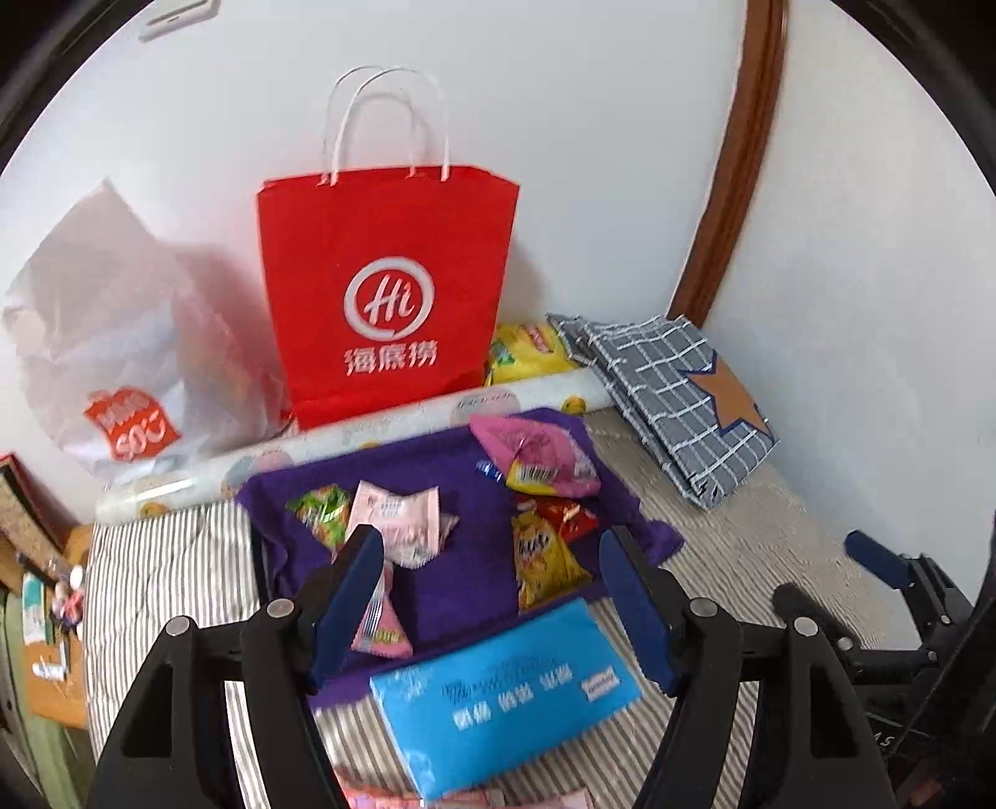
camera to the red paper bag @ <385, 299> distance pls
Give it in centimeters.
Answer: 33.0 centimeters.
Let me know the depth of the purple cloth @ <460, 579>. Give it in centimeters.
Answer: 30.1 centimeters.
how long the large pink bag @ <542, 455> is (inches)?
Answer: 4.4 inches.
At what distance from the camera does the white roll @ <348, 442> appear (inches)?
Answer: 13.8 inches.
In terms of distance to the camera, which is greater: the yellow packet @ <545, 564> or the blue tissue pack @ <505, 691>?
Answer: The yellow packet.
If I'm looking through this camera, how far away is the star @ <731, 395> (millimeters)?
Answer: 511 millimeters.
